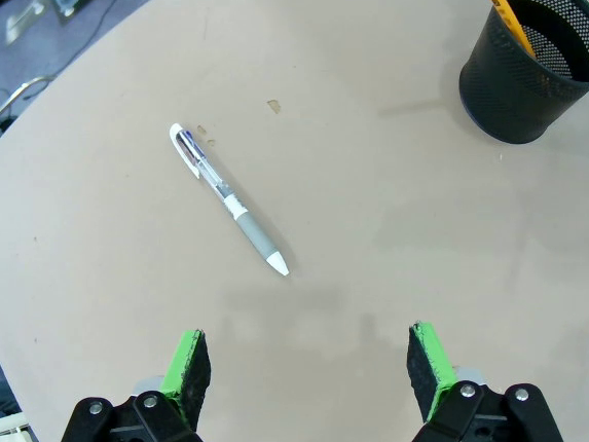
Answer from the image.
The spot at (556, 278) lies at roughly 21.9 cm from the camera.
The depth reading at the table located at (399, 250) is 23.9 cm.
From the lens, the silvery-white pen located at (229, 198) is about 25.2 cm away.
